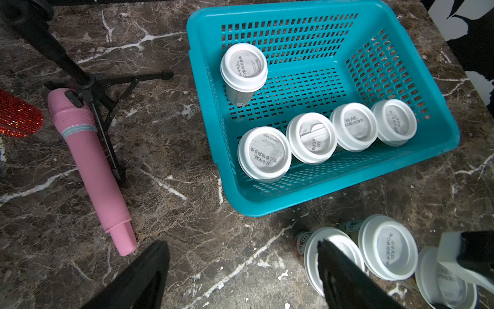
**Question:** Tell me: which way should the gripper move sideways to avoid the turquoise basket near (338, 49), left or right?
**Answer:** left

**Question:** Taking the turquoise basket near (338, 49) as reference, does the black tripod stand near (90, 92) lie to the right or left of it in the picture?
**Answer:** left

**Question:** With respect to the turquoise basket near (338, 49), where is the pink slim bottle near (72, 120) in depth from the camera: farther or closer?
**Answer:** closer

